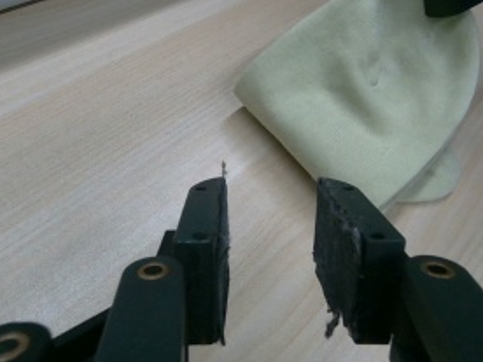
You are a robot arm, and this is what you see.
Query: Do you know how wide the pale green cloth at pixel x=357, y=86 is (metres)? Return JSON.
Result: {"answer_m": 0.092}
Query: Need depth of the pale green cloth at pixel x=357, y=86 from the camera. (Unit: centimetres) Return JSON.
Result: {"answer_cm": 15.9}
